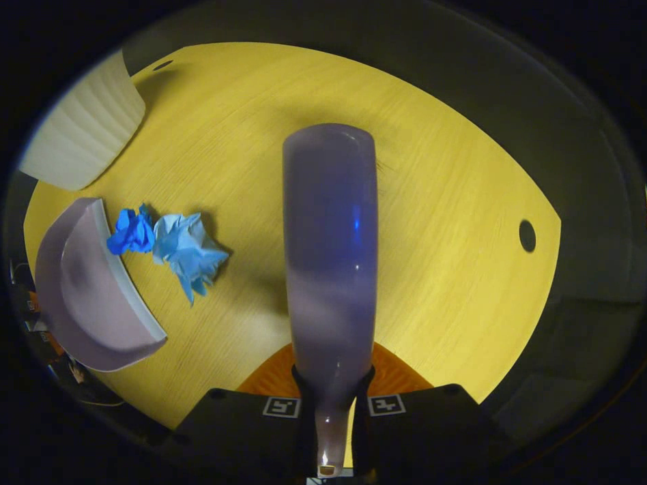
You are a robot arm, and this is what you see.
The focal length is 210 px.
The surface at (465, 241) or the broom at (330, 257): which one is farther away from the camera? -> The surface at (465, 241).
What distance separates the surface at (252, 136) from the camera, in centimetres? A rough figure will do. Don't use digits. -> Eighteen centimetres.
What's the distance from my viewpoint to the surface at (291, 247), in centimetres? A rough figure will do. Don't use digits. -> Eight centimetres.
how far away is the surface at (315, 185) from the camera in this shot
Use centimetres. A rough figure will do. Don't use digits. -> Eight centimetres.
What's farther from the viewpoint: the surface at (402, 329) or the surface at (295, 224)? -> The surface at (402, 329).
